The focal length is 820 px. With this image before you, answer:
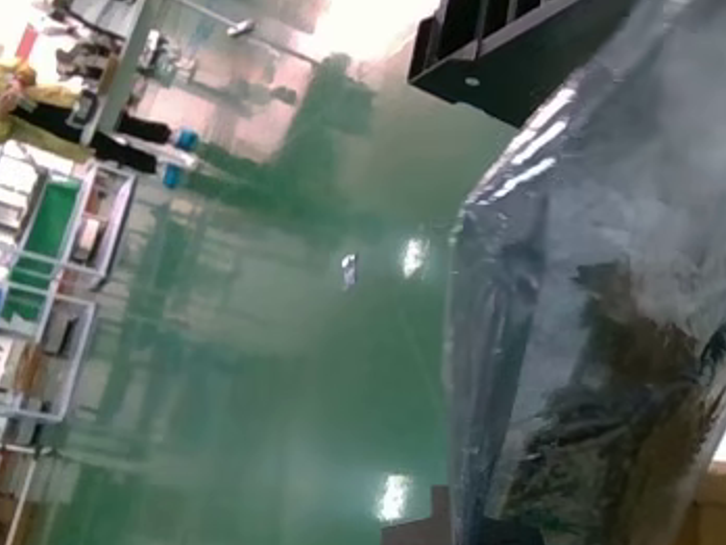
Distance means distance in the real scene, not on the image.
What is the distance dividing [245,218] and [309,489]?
1751mm

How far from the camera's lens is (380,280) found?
104.62 inches

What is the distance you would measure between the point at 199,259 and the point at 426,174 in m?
2.248

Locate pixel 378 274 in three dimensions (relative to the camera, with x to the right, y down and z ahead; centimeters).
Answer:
(5.4, 0.4, 268.2)

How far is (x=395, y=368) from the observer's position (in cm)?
242.1

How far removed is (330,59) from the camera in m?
3.718

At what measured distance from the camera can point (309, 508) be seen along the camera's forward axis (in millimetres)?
2634

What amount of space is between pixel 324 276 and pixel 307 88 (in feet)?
3.935

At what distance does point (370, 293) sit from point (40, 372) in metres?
4.384

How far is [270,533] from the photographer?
2814 mm

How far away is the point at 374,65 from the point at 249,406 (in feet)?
4.723

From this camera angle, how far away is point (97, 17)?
14.718ft

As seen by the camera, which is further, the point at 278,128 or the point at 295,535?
the point at 278,128

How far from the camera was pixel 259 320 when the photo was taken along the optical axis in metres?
3.493

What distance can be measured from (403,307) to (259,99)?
7.725 feet

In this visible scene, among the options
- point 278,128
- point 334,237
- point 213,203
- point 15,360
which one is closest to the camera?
point 334,237

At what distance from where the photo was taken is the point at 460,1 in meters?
0.640

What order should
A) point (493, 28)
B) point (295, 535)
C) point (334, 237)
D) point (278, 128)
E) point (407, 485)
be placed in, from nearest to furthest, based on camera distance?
point (493, 28) → point (407, 485) → point (295, 535) → point (334, 237) → point (278, 128)

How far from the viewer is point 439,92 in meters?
0.621

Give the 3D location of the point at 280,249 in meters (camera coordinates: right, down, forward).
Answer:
(-0.346, -0.102, 3.530)

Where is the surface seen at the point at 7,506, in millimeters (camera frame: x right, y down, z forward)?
(-2459, 1612, 5976)

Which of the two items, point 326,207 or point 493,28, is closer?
point 493,28
